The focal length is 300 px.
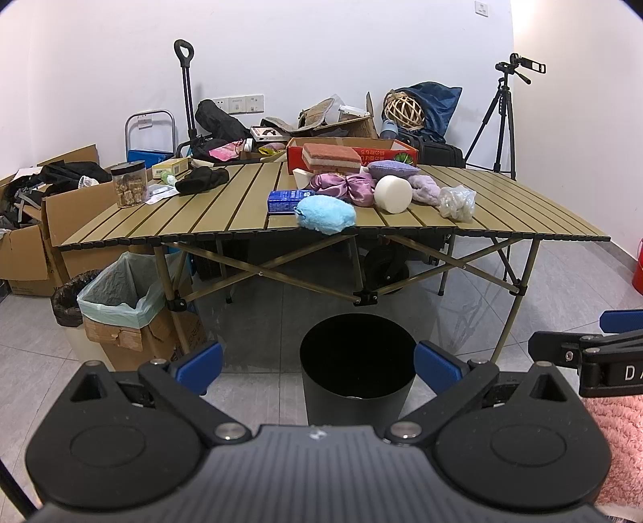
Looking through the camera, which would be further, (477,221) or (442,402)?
(477,221)

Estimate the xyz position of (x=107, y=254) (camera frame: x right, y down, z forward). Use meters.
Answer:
(-0.761, -0.057, 0.881)

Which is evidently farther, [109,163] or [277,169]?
[109,163]

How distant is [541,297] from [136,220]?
1444 mm

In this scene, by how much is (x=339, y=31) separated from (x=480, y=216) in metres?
1.20

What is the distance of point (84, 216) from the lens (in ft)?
2.62

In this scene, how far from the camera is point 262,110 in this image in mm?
1260

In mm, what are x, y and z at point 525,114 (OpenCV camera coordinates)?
(1646, -1238, 1732)

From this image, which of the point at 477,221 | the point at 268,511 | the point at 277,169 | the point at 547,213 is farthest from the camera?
the point at 277,169

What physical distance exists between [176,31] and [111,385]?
1638mm

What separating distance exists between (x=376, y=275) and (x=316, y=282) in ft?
0.80

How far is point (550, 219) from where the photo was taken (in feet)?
1.63

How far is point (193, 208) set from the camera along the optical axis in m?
0.51

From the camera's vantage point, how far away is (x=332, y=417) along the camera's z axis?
46.4 cm

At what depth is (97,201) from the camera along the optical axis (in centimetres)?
78.5

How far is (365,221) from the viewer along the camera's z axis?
17.22 inches

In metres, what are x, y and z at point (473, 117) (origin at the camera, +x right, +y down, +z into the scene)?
(0.830, -0.821, 1.317)

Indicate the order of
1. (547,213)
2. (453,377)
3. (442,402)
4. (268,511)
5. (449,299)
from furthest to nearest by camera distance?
(449,299) > (547,213) > (453,377) > (442,402) > (268,511)

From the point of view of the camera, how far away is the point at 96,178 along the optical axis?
101.3 cm

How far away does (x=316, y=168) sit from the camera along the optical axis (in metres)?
0.51

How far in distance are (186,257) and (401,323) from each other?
69.0 centimetres

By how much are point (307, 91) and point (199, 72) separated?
54.0 cm

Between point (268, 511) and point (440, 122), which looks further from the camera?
point (440, 122)
